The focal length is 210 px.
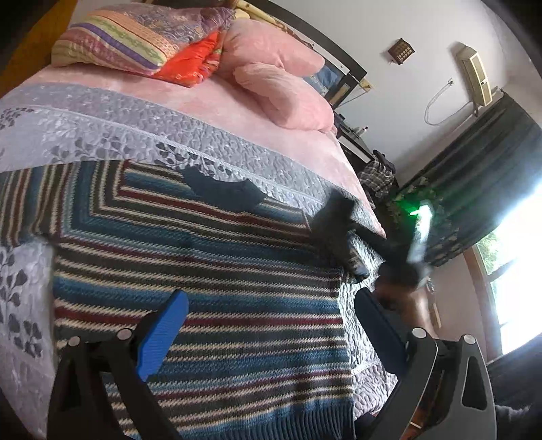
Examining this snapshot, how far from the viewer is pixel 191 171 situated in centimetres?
38.4

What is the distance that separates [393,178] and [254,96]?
2.081m

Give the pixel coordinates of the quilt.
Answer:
(102,129)

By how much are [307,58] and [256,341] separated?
3.889ft

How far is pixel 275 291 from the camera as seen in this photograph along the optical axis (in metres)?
0.359

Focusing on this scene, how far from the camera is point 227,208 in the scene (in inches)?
15.45

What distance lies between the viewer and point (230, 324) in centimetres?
28.1

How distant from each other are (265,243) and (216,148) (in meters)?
0.278

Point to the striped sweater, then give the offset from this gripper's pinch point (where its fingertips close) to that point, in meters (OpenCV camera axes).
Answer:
[203,288], offset (-0.099, 0.051, 0.160)

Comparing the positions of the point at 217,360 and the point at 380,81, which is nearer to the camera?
the point at 217,360

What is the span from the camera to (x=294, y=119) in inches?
29.40

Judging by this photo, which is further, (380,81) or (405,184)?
(405,184)

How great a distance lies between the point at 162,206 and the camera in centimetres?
31.2

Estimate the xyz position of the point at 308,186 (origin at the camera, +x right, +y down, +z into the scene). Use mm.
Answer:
(117, -138, 630)

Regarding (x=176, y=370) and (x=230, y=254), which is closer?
(x=176, y=370)

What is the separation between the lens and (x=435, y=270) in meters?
1.741

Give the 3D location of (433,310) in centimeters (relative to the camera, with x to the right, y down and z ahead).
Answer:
(177.0, 87.0, 161.7)

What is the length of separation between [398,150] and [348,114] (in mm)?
903

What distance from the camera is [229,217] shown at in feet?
1.270
